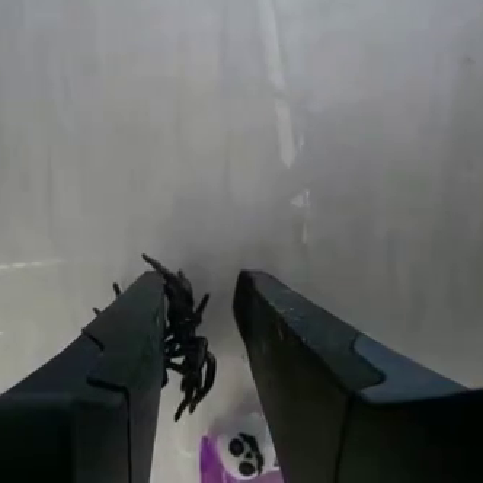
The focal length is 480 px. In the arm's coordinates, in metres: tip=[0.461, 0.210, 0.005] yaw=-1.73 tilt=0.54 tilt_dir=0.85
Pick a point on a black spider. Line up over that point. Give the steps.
Black spider: at (184, 341)
Where the gripper would land: (217, 298)
Error right in the image ≈ -0.004 m
Error up in the image ≈ -0.008 m
Image right, in the arm's axes = (cos(yaw), sin(yaw)) = (cos(-1.73), sin(-1.73)) = (-0.159, -0.987)
Image up, in the arm's axes = (-sin(yaw), cos(yaw)) = (0.987, -0.159)
Move = error right × image right + error up × image up = -0.004 × (-0.159, -0.987) + (-0.008) × (0.987, -0.159) = (-0.007, 0.005) m
Target = tip + move = (0.461, 0.210) + (-0.007, 0.005) = (0.454, 0.215) m
Distance to move = √((-0.007)² + 0.005²) = 0.009 m
Lined up before moving (within 0.02 m)? 0.009 < 0.02, so yes
